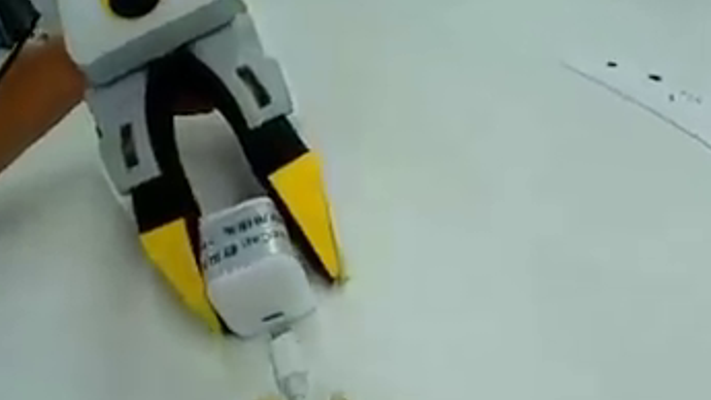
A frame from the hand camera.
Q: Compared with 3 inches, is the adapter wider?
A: no
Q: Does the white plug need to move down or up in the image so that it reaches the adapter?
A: up
